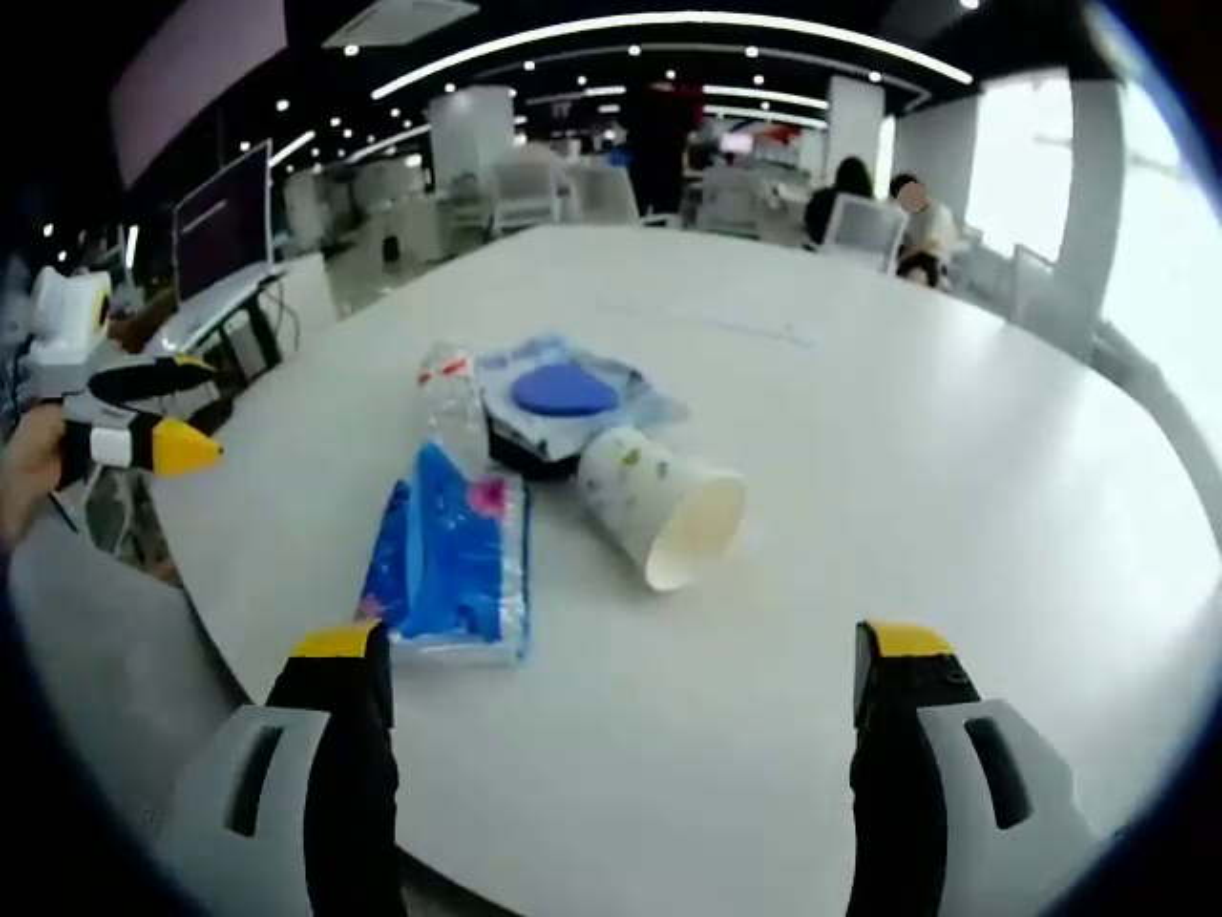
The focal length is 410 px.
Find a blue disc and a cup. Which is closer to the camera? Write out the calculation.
Blue disc: pixel (558, 390), depth ≈ 31.7 cm
Cup: pixel (673, 507), depth ≈ 18.0 cm
Comparison: 18.0 < 31.7
Closer to the camera: cup
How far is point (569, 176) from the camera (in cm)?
234.7
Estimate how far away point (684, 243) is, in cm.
83.0
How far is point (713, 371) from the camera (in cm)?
38.8
